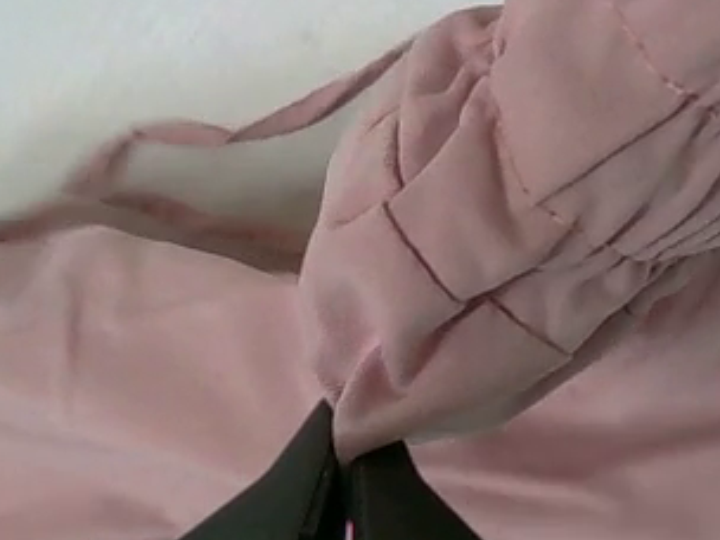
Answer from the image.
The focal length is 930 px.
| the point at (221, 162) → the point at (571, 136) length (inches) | 9.9 |
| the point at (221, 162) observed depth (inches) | 14.3 |
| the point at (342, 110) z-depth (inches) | 12.6 |
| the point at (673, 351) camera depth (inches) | 9.2 |
